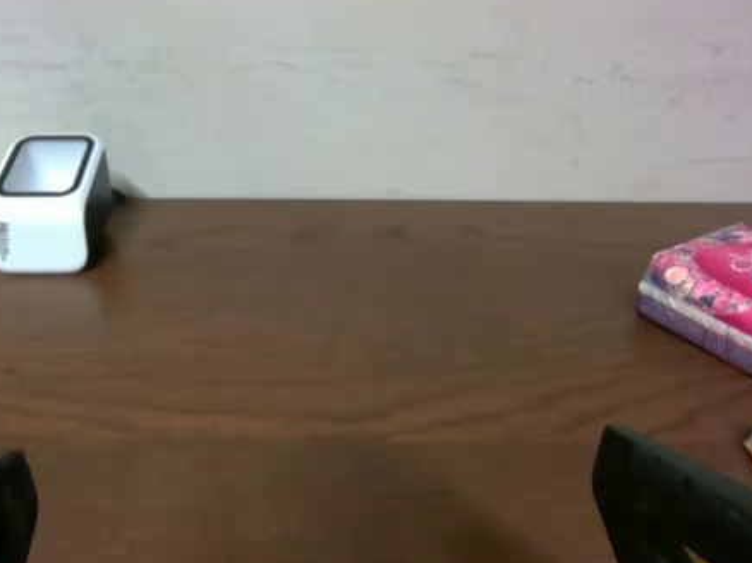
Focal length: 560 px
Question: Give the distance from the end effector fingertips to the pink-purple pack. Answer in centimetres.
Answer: 39.3

